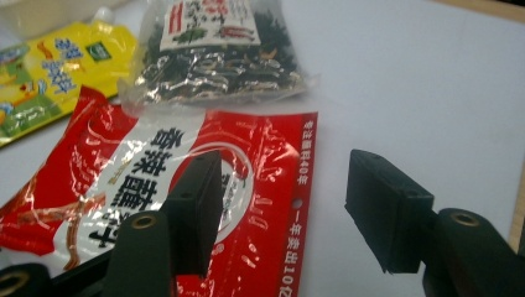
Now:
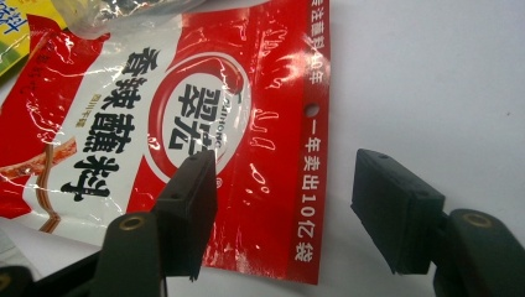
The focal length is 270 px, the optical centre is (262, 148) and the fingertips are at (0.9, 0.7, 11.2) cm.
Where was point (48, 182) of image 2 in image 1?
[79, 228]
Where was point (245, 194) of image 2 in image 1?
[242, 260]
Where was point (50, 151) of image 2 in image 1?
[82, 201]
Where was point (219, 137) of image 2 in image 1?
[226, 212]
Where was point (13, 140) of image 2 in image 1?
[52, 187]
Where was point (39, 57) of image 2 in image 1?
[86, 121]
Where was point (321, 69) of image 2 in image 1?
[306, 174]
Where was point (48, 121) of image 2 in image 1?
[85, 176]
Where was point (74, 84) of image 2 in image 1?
[111, 148]
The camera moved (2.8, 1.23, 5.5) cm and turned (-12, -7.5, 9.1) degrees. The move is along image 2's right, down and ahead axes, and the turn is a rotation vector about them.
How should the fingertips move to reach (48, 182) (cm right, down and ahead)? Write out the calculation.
Match in image 1: (79, 228)
Lens distortion: small
Corrected for the turn = (79, 228) rotated by (12, 7.5, -9.1) degrees = (142, 188)
Shift in x = 142 − 48 = 94 px
Pixels from centre = 142 − 262 = -120 px
Depth = (focal length × move right − pixels from centre × move ahead) ÷ shift = (270 × 2.8 − (-120) × 5.5) ÷ 94 = (756 − (-660)) ÷ 94 = 1416 ÷ 94 = 15.1 cm
Right of the camera = (x − centre x) × depth ÷ focal length = (48 − 262) × 15.1 ÷ 270 = -12.0 cm
Down from the camera = (y − centre y) × depth ÷ focal length = (182 − 148) × 15.1 ÷ 270 = 1.9 cm
From the fingertips = (right, down, depth) − fingertips = (-12.0, 1.9, 15.1) − (0.9, 0.7, 11.2) = (-12.9, 1.2, 3.9) cm
Would the fingertips close on that exact spot? no
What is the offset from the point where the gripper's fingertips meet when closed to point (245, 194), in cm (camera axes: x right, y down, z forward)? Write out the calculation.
Match in image 1: (242, 260)
Lens distortion: small
Corrected for the turn = (242, 260) rotated by (12, 7.5, -9.1) degrees = (290, 197)
Shift in x = 290 − 245 = 45 px
Pixels from centre = 290 − 262 = 28 px
Depth = (focal length × move right − pixels from centre × move ahead) ÷ shift = (270 × 2.8 − 28 × 5.5) ÷ 45 = (756 − 154) ÷ 45 = 602 ÷ 45 = 13.4 cm
Right of the camera = (x − centre x) × depth ÷ focal length = (245 − 262) × 13.4 ÷ 270 = -0.8 cm
Down from the camera = (y − centre y) × depth ÷ focal length = (194 − 148) × 13.4 ÷ 270 = 2.3 cm
From the fingertips = (right, down, depth) − fingertips = (-0.8, 2.3, 13.4) − (0.9, 0.7, 11.2) = (-1.7, 1.6, 2.2) cm
Would the fingertips close on that exact spot? no
